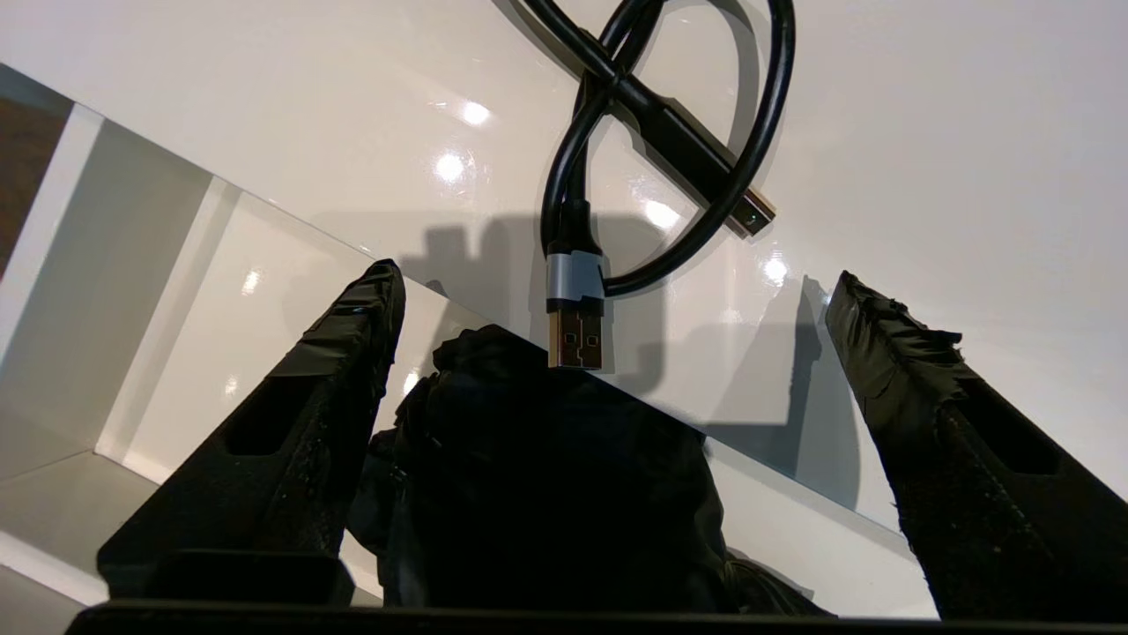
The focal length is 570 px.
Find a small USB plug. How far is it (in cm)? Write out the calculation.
Pixel: (574, 305)
Endpoints: (575, 250), (575, 368)
Span in the image = 368 − 250 = 118 px
True span ≈ 2.5 cm
Depth = focal length × true span / span in the image = 570 × 2.5 / 118 = 12.1 cm
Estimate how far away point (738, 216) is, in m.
0.122
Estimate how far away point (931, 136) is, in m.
0.130
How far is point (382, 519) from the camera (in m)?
0.212
